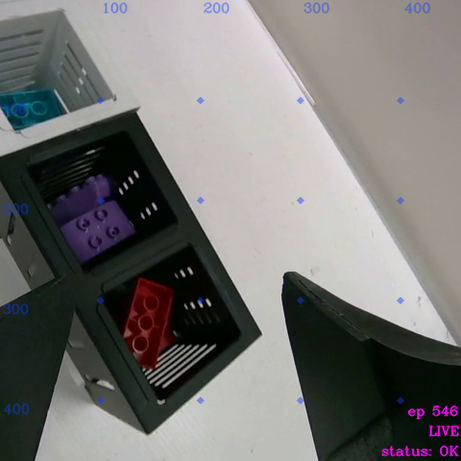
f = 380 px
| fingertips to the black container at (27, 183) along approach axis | 0.086 metres |
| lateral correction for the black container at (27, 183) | Left |
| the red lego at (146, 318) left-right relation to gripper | Left |
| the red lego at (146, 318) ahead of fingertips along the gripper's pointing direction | 0.059 metres |
